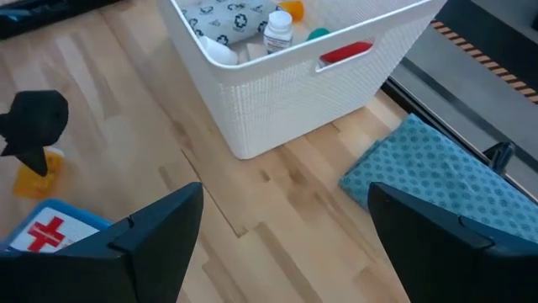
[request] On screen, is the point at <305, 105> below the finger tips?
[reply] no
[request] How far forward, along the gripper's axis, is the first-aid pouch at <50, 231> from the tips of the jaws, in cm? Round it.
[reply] ~17 centimetres
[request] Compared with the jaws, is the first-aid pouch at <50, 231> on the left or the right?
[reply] left
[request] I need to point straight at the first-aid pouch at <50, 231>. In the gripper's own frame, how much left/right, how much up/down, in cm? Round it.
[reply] 26 centimetres left, 14 centimetres down
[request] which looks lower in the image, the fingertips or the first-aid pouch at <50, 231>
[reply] the first-aid pouch at <50, 231>
